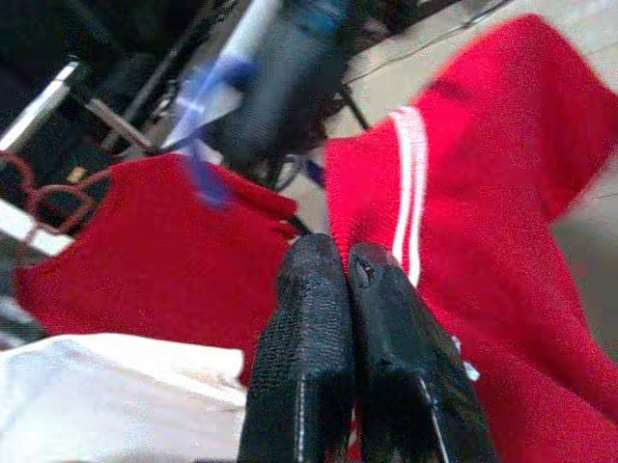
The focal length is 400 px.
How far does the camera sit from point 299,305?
0.065 m

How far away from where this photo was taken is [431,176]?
0.139m

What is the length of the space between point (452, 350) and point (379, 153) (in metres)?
0.089

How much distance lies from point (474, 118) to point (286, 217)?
581 mm

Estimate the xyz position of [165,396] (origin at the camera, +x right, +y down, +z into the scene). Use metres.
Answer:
(-0.193, 0.214, 0.512)

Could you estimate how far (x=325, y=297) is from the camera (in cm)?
6.7

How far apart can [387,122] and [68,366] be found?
0.460m

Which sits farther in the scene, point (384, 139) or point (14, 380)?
point (14, 380)

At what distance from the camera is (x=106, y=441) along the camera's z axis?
0.492 m

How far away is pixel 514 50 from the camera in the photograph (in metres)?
0.215

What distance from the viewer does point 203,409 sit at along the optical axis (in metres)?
0.550

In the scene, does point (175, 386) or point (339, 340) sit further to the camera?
point (175, 386)

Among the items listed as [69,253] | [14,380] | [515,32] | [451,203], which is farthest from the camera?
[69,253]

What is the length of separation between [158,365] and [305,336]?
50.0cm

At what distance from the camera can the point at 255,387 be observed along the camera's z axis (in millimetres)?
60

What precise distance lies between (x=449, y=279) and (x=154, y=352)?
46.1cm

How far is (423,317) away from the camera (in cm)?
6.6

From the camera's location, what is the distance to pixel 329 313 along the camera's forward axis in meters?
0.065

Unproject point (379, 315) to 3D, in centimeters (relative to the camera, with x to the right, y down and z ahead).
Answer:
(1.1, 1.4, 6.6)

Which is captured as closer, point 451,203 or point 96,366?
point 451,203

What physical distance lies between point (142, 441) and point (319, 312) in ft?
1.883

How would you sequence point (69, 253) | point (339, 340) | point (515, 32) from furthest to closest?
point (69, 253), point (515, 32), point (339, 340)

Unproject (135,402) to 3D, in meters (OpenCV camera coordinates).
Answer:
(-0.225, 0.215, 0.495)
